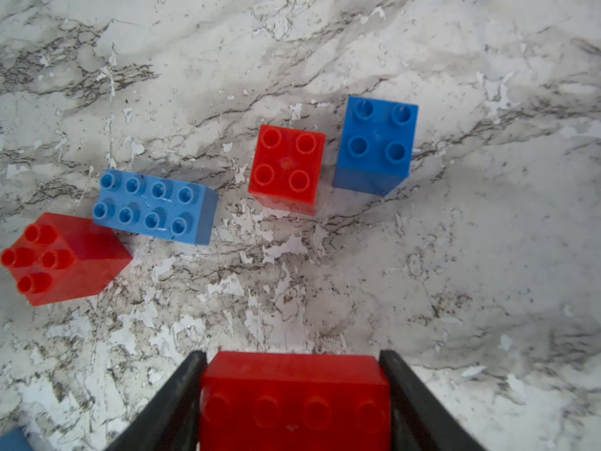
Prompt: In terms of distance from the camera, does the spot at pixel (340,392) exceed the spot at pixel (586,233)? Reply YES or NO.
Response: NO

Prompt: Please give distance of the spot at pixel (357,350) from the red oblong lego brick at (294,395).
Response: ~8.6 centimetres

Prompt: Let me know the depth of the spot at pixel (357,350).
Response: ~14.3 centimetres

